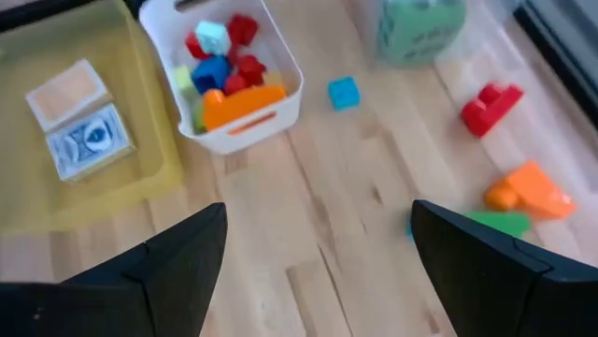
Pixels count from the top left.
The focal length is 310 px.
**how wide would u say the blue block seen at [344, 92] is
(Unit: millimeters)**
39 millimeters

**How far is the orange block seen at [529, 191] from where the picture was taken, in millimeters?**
315 millimeters

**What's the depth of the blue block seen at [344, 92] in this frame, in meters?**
0.373 meters

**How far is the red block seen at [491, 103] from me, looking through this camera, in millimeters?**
352 millimeters

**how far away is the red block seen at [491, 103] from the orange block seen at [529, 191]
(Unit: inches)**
4.2 inches

